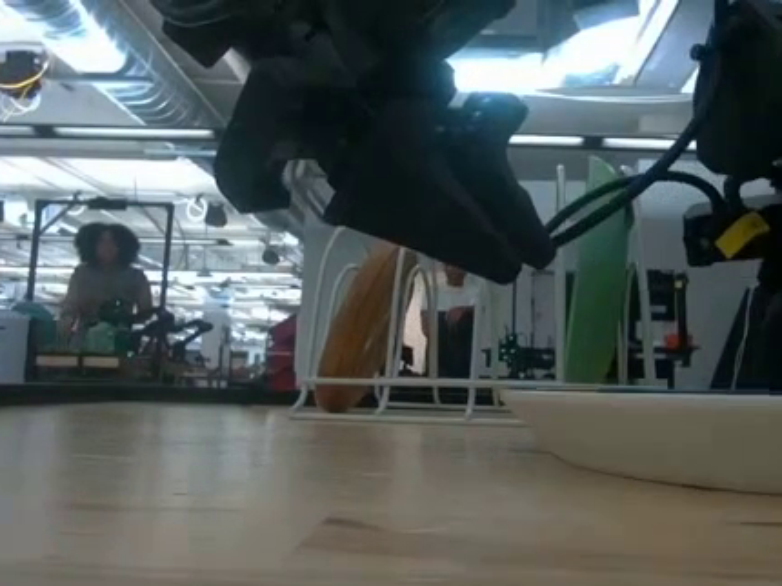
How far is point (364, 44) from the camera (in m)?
0.239
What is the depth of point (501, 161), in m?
0.283
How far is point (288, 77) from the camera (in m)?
0.187
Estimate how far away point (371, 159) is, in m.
0.225
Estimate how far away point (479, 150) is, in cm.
28.2
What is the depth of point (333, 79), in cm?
20.1
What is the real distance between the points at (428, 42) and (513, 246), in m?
0.096
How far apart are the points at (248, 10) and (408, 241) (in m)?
0.130
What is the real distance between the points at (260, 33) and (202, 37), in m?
0.054
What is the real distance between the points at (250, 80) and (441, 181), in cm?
7.8
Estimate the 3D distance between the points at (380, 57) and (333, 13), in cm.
3.2
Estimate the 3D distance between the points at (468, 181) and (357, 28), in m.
0.084
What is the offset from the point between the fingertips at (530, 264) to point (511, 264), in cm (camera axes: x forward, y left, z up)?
-1.9, 1.0, -0.2
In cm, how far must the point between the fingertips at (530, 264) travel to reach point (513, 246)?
2.4
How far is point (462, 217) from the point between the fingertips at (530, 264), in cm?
4.1
